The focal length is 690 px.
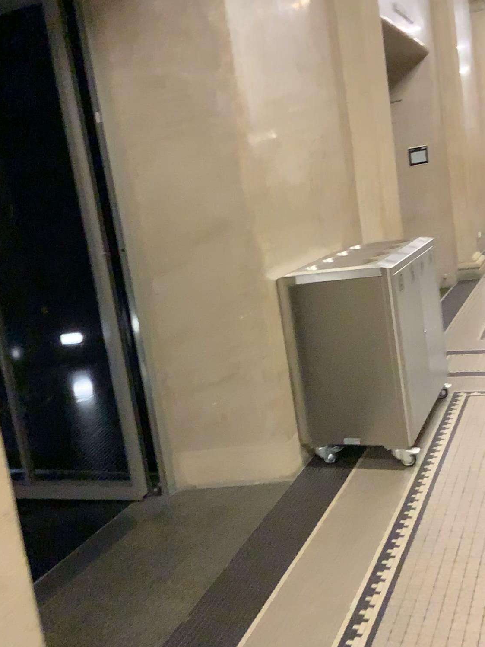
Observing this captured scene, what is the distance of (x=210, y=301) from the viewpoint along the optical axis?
3.35 m

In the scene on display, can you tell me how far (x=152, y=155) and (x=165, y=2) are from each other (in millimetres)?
679

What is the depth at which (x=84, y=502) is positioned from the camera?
11.6 feet

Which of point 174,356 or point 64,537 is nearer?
point 64,537

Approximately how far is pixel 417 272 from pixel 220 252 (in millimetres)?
1312

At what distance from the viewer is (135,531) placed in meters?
3.17

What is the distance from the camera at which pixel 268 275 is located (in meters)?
3.49

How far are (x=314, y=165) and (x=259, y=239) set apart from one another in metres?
0.98

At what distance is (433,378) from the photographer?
4.32 m

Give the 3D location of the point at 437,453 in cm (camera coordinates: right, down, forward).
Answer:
(99, 66, 353)

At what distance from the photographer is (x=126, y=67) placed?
3.18 meters

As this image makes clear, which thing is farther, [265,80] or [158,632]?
[265,80]

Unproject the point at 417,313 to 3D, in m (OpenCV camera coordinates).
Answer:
(1.01, -0.05, 4.00)

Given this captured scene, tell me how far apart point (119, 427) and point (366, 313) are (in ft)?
4.43

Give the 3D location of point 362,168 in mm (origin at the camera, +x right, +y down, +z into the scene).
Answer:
(840, -1084, 4815)

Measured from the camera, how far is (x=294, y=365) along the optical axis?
11.4ft

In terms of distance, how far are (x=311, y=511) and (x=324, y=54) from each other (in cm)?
299

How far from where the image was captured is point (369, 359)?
333 cm

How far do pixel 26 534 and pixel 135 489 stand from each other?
583 mm

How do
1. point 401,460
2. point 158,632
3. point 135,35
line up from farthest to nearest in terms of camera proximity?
point 401,460
point 135,35
point 158,632

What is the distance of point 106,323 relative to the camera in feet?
11.0

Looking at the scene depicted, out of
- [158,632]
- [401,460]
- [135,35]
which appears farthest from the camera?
[401,460]
